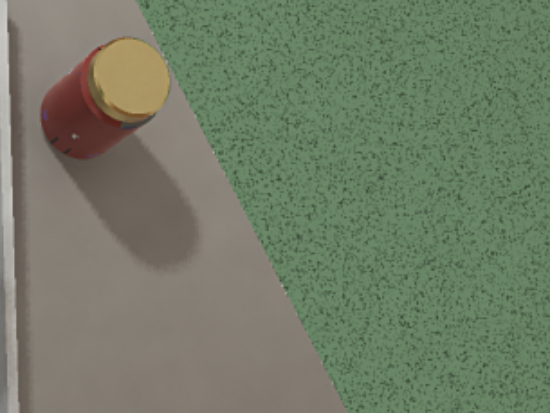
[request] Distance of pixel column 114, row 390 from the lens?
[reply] 108.3 centimetres
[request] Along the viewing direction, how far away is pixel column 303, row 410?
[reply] 115.3 centimetres
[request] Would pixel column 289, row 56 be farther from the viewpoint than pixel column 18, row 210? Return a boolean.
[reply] true
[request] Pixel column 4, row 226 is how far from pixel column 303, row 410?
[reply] 29.1 centimetres
